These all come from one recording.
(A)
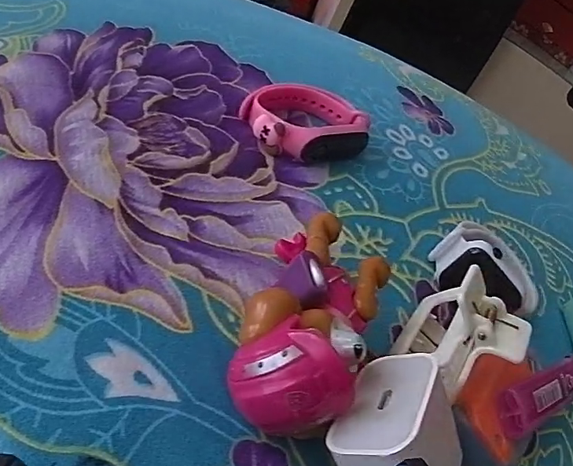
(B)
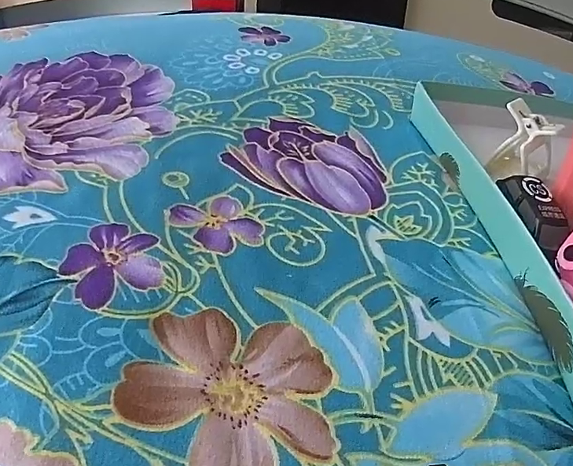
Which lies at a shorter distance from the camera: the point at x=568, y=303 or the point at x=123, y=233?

The point at x=568, y=303

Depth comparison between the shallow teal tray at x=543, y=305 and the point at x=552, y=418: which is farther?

The shallow teal tray at x=543, y=305

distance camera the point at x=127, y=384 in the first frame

0.132 meters

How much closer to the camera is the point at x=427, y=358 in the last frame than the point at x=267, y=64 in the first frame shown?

0.111 meters

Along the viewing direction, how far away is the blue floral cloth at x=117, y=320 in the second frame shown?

0.171 meters

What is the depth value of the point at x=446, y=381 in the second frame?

0.168 meters

